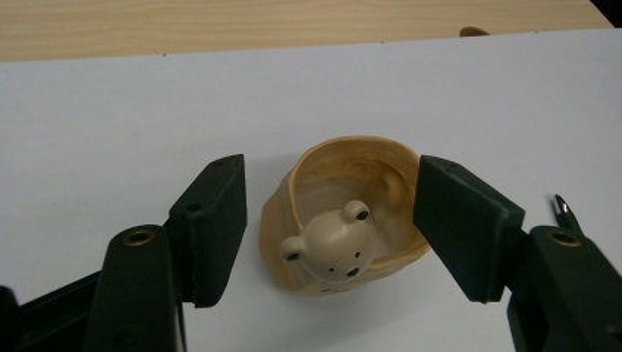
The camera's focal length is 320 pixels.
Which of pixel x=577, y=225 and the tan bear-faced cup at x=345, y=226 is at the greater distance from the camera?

Pixel x=577, y=225.

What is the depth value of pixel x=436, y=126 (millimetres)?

278 millimetres.

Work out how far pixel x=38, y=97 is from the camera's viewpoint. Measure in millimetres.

221 millimetres.

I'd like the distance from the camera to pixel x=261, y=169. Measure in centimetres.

23.0 centimetres.

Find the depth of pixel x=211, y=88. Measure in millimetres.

251 millimetres.

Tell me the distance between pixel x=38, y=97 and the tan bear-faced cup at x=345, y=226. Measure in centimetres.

24.7 centimetres.

